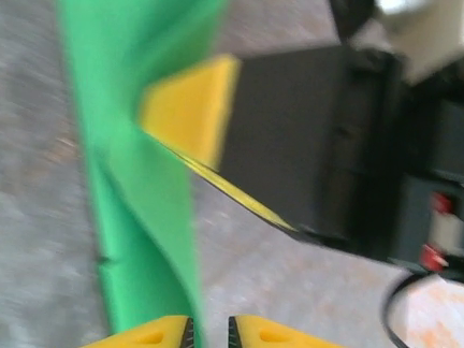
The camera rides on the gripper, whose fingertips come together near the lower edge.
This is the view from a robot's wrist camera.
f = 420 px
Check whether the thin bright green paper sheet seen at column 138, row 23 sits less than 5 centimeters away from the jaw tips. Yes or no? No
